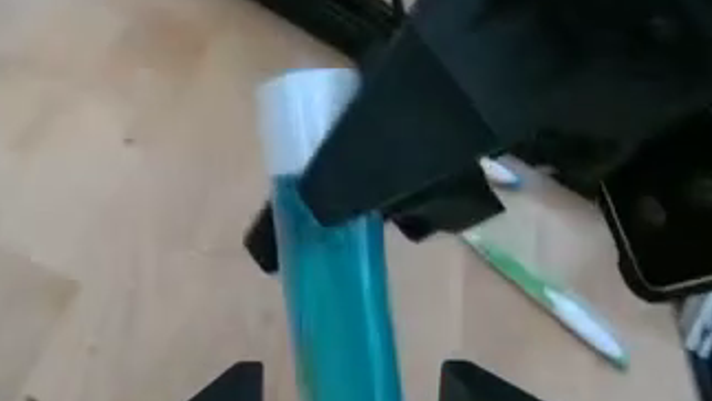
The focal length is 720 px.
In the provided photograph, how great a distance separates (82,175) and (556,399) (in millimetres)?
269

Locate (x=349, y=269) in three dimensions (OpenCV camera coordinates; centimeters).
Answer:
(-0.2, 1.3, 13.5)

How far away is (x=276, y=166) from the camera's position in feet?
0.47

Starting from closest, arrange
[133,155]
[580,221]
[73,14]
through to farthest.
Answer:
[133,155] → [73,14] → [580,221]

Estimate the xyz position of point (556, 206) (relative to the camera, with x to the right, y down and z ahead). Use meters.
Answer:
(0.142, 0.005, 0.531)

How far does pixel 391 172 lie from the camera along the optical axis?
13.2cm

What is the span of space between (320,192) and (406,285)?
0.852ft

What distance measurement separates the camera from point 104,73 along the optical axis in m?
0.36

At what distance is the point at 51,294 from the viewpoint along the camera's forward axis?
0.865 feet

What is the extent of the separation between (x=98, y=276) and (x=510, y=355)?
22.4 cm

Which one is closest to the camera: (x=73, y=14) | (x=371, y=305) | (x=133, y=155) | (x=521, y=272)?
(x=371, y=305)

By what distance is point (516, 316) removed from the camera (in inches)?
16.46

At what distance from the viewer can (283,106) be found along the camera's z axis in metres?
0.14

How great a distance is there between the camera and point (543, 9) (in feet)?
0.48

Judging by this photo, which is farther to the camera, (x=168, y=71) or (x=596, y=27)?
(x=168, y=71)

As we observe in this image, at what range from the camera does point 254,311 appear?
313 millimetres

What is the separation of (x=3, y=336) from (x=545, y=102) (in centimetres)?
20.2

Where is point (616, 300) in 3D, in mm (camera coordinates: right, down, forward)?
(172, 68, 492)

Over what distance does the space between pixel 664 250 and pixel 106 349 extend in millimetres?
192

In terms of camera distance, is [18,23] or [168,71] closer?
[18,23]

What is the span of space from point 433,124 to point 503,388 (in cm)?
5.6

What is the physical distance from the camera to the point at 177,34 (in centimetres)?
42.0

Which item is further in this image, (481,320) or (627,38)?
(481,320)
